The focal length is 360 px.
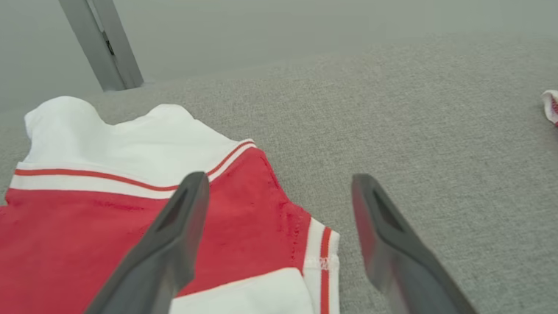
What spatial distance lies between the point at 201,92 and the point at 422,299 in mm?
283

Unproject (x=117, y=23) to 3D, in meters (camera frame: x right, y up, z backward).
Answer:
(-0.265, 0.219, -0.581)

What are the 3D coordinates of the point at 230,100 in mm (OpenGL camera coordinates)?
(-41, 47, -302)

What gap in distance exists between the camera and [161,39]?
0.608 metres

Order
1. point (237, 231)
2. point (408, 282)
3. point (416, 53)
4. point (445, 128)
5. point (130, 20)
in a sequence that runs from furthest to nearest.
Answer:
point (130, 20) → point (416, 53) → point (445, 128) → point (237, 231) → point (408, 282)

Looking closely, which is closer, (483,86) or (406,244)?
(406,244)

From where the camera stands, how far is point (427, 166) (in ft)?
0.707

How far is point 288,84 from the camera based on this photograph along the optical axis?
1.032 feet

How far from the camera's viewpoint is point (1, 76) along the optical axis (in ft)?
1.945

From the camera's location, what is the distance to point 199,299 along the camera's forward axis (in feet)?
0.506

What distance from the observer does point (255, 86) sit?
1.046 ft

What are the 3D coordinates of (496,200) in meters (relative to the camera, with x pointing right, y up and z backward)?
(0.114, -0.023, -0.193)

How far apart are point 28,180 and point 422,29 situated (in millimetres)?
679

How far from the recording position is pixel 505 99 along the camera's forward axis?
26.4 cm

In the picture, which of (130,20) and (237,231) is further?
(130,20)

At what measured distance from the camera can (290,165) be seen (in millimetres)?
226

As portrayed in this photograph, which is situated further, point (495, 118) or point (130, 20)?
point (130, 20)

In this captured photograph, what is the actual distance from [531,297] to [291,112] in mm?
180

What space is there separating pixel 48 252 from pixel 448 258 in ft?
0.633

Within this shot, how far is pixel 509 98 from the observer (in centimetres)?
26.4

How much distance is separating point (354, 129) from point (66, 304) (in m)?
0.192

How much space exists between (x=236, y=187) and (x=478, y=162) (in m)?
0.141

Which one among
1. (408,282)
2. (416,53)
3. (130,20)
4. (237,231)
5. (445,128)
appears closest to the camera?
(408,282)
